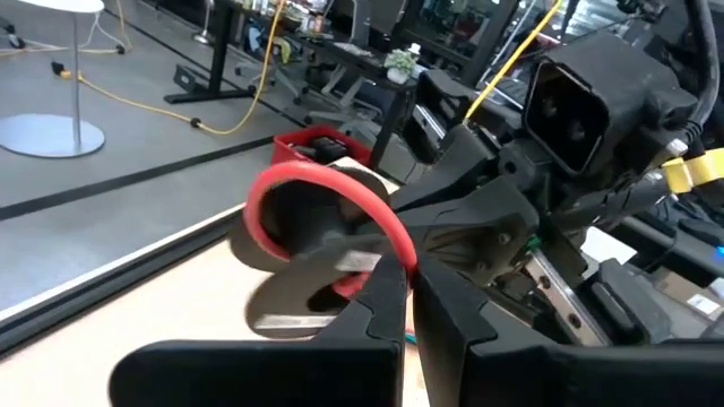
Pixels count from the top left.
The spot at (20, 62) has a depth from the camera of 2.2 metres.
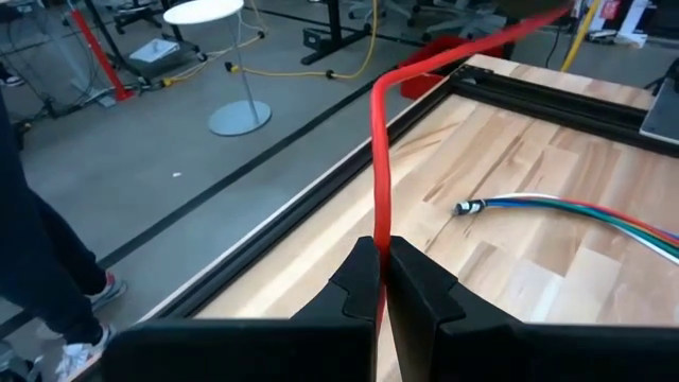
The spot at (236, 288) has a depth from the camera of 0.4 metres.
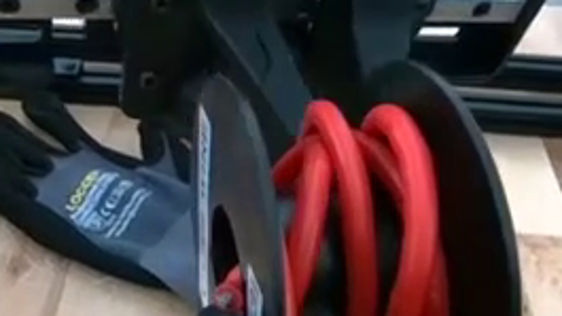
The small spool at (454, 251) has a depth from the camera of 0.1 metres.
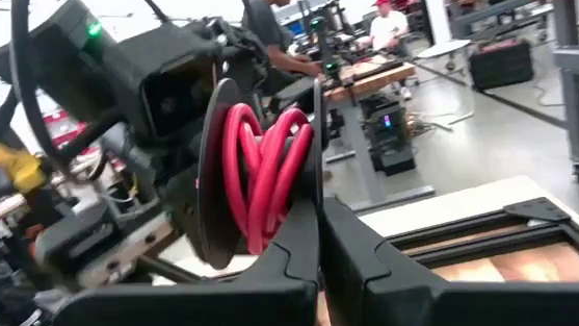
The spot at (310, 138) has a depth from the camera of 0.1 metres.
